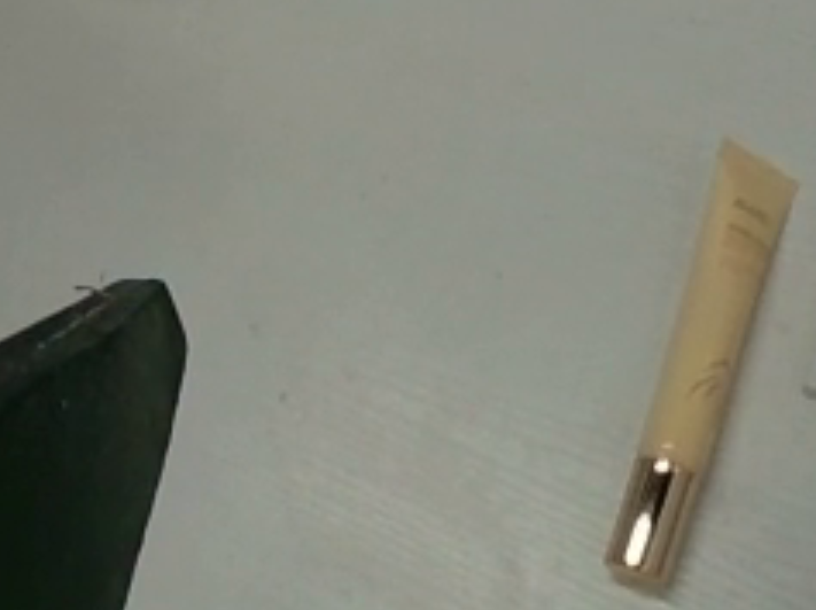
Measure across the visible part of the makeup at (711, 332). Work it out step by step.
Physical size ≈ 12.4 cm
Endpoints: (640, 588), (760, 160)
Size in the image = √((760 - 640)² + (588 - 160)²) = 445 px
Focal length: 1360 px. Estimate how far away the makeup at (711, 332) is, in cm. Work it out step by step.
Distance = focal length × physical size / size in the image = 1360 × 12.4 / 445 = 37.9 cm
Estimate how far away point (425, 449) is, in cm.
37.6
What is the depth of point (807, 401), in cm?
37.0
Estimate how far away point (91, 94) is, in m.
0.452
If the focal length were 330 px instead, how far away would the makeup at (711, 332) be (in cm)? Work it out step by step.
Distance = focal length × physical size / size in the image = 330 × 12.4 / 445 = 9.2 cm
